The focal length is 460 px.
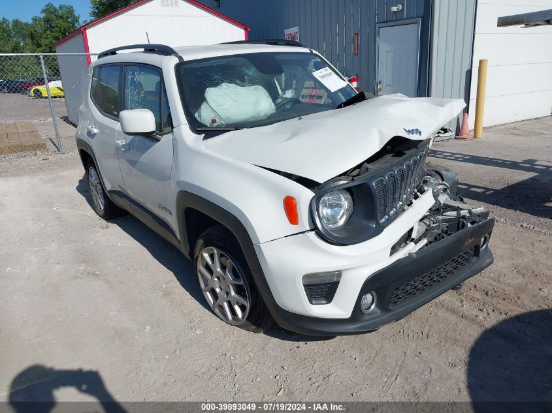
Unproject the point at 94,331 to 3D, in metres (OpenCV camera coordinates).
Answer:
(-1.37, 0.94, 3.43)

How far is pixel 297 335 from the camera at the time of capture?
323cm

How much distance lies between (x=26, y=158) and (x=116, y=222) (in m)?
5.08

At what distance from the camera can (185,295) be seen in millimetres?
3830

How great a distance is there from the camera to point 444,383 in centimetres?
267

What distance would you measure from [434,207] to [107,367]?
249 cm

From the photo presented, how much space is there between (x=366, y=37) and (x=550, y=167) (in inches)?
229

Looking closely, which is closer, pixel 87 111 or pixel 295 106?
pixel 295 106

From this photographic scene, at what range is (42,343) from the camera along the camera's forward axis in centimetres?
331

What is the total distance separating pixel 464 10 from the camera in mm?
9219

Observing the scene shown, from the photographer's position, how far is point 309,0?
1281 centimetres

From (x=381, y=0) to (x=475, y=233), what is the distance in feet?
29.5

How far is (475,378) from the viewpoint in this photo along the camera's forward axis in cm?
269

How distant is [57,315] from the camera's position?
12.0 feet

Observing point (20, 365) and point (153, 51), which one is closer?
point (20, 365)

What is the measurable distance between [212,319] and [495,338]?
6.51 ft

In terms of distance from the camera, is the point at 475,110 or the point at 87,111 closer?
the point at 87,111

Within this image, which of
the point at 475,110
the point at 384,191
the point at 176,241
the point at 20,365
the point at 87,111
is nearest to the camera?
the point at 384,191

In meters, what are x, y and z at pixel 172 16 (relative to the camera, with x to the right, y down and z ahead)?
(-2.99, -5.50, 13.22)

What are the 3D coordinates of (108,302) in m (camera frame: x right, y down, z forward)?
(-1.40, 0.81, 3.83)

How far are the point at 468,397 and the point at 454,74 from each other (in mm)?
8412

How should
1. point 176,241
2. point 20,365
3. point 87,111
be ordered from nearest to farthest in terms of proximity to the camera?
point 20,365 → point 176,241 → point 87,111

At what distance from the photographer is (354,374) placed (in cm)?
281
